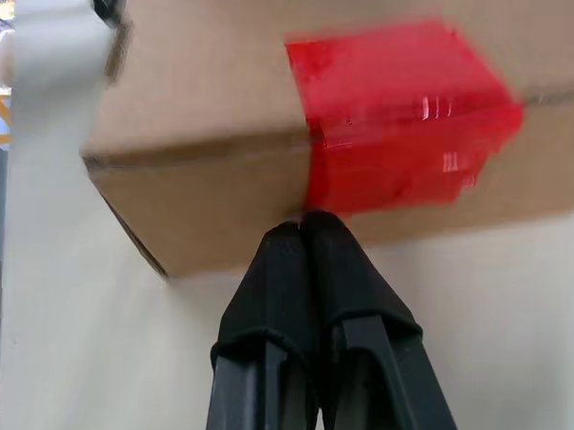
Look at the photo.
Work out whether the surface at (249, 207) or the surface at (138, 4) is the more distant one. Answer: The surface at (138, 4)
What distance is the surface at (573, 161) from the camera at? Answer: 0.090m
How far back from the lens is the surface at (147, 147)? Answer: 0.073m
Determine the distance from the surface at (211, 252) to the surface at (147, 147). Answer: 0.040m
How far does the surface at (251, 101) lie from the point of view of this shot? Answer: 0.078m
How far off is the surface at (211, 252) from whoever took this picture? Answer: 0.105m
